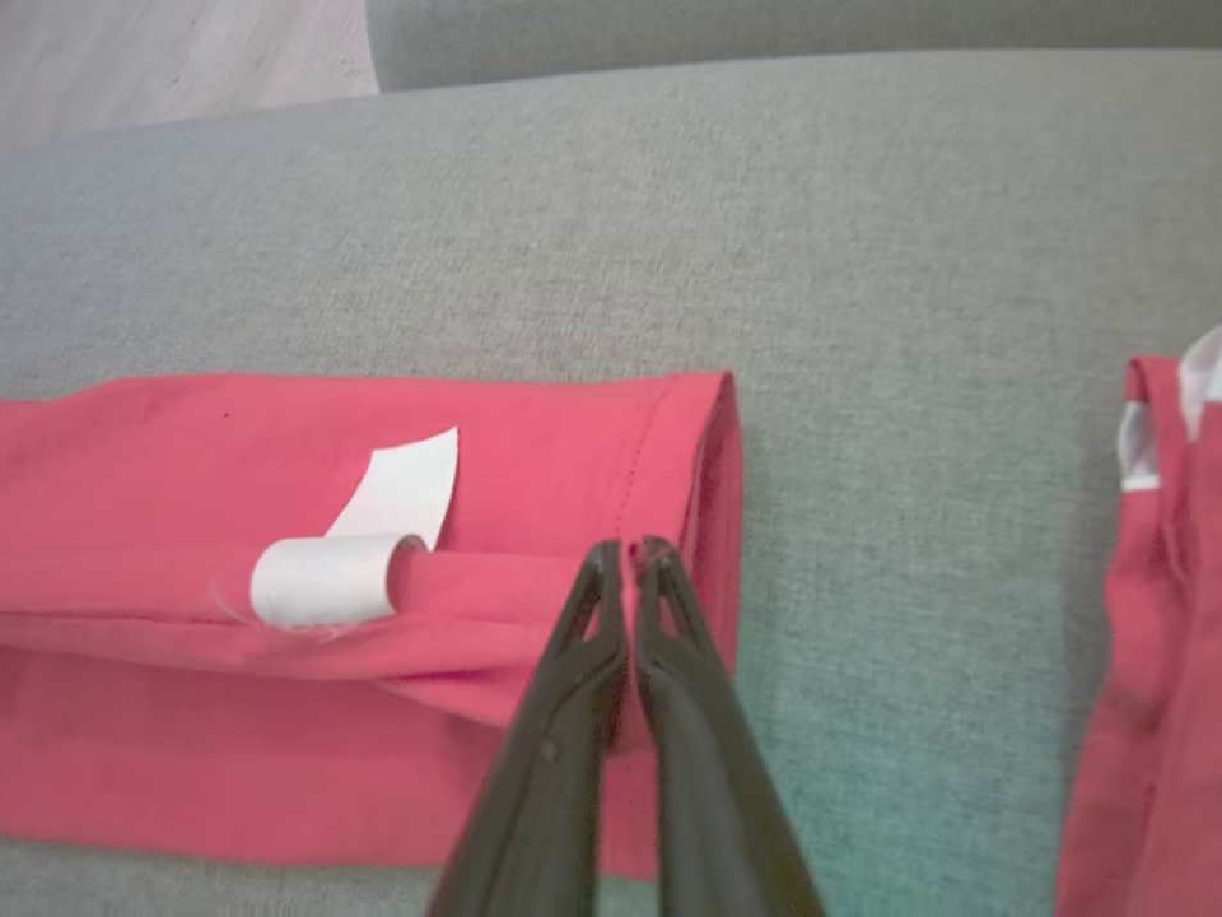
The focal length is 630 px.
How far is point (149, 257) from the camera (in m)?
0.246
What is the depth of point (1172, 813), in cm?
9.4
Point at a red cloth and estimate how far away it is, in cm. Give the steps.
Location: (59, 698)
Edge pixels: (273, 378), (274, 861)
Span in pixels = √((274 − 273)² + (861 − 378)²) = 483 px
Physical span ≈ 12.5 cm
Depth = focal length × physical span / span in pixels = 630 × 12.5 / 483 = 16.3 cm
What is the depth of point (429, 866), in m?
0.140
